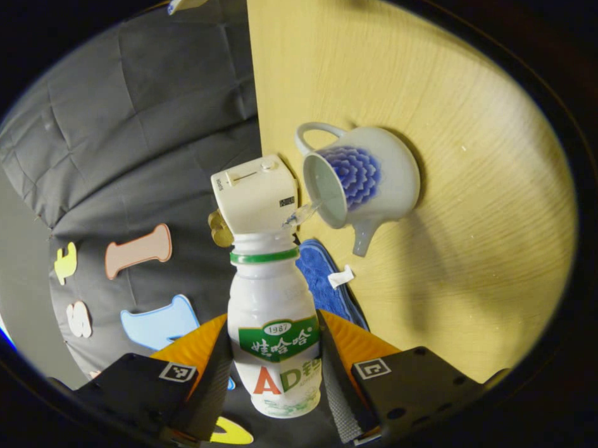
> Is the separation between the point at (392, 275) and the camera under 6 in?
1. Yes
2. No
2.
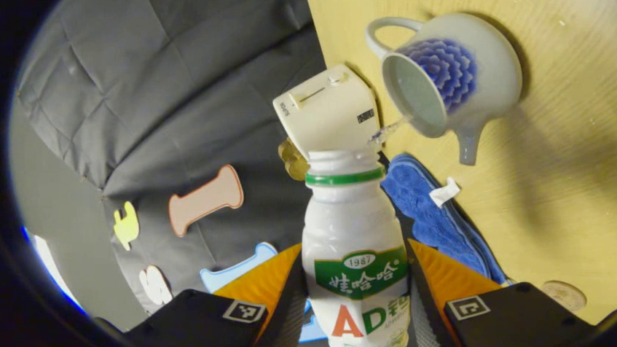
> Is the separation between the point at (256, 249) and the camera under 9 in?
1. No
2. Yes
1.
